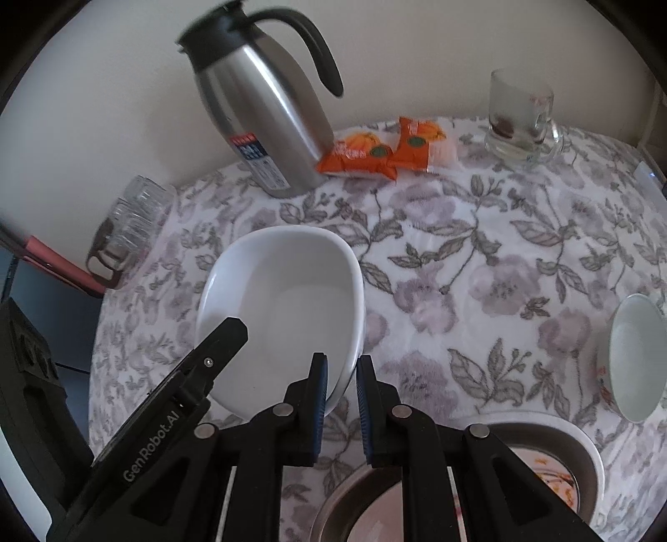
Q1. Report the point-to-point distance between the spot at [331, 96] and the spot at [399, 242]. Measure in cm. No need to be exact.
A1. 28 centimetres.

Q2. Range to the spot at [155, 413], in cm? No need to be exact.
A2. 6 centimetres.

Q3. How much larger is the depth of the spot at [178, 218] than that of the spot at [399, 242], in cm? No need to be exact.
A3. 17 centimetres.

